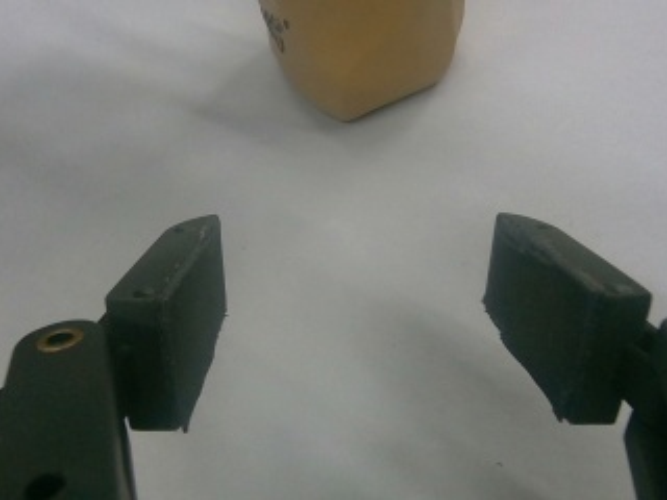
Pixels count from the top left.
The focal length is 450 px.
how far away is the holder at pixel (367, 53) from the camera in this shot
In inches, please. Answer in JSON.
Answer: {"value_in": 5.8}
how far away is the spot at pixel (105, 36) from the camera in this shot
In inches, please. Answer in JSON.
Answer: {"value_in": 9.3}
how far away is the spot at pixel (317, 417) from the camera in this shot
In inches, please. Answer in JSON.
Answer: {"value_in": 4.8}
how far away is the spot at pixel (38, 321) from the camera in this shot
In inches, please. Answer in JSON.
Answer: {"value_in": 5.9}
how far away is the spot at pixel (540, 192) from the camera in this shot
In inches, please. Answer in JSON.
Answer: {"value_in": 5.8}
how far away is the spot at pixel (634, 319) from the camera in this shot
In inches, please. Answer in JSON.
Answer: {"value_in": 2.8}
